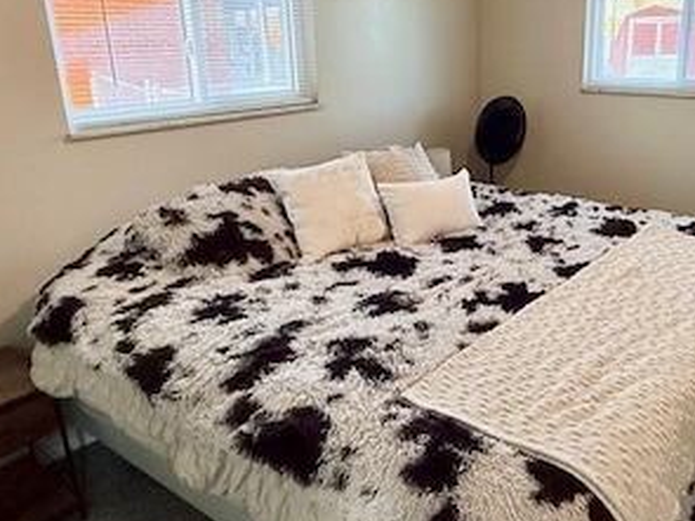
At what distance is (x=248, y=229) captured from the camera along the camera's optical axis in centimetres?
240

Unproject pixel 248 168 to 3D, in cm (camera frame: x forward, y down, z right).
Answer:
(292, -45, -43)

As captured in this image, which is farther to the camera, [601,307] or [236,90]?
[236,90]

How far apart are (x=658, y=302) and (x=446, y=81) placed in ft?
7.98

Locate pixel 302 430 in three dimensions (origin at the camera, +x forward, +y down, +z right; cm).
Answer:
(136, 36, -8)

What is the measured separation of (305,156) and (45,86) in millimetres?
1180

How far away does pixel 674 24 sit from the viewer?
3.03 meters

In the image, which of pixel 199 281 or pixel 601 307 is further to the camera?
pixel 199 281

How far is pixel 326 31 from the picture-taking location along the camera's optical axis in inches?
119

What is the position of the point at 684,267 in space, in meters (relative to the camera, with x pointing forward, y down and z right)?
(1.91, 0.03, 1.19)

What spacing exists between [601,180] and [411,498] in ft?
9.95

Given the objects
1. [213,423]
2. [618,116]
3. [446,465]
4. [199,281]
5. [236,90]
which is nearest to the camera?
[446,465]

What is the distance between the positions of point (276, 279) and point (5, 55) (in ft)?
3.74

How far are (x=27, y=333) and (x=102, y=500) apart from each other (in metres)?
0.64

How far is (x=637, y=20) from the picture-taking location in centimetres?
318

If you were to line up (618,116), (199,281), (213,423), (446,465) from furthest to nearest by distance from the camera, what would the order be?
(618,116), (199,281), (213,423), (446,465)

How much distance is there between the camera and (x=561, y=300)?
1.78 meters

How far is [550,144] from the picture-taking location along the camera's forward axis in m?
3.75

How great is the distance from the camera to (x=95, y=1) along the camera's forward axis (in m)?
2.37

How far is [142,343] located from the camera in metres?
1.82

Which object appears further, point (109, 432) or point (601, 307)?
point (109, 432)

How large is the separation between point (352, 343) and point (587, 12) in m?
2.78

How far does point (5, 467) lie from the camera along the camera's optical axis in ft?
7.97
